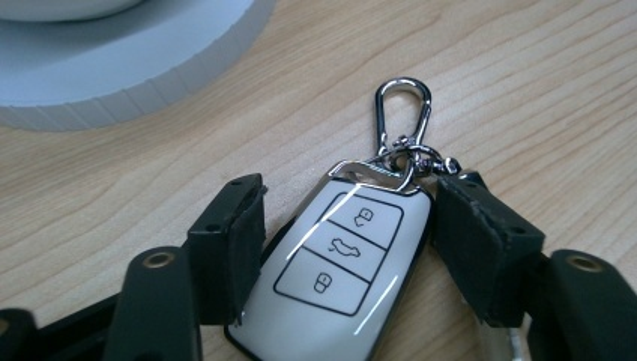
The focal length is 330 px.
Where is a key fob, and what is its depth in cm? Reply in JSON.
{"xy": [346, 250], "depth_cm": 9.4}
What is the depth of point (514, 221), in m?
0.07
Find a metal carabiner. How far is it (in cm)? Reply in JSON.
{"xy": [407, 84], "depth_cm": 13.5}
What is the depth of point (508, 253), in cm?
6.5
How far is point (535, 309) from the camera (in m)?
0.06
